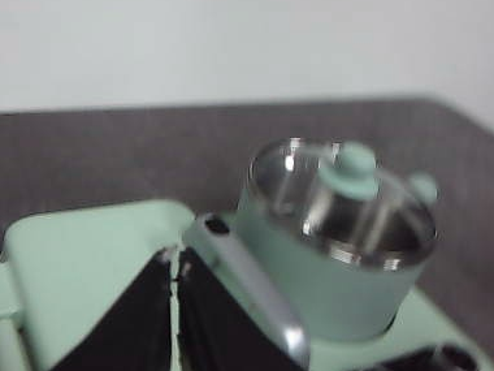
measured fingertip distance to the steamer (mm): 334
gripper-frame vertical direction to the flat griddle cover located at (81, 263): down
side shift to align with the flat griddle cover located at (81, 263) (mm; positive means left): 71
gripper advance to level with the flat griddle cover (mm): 271
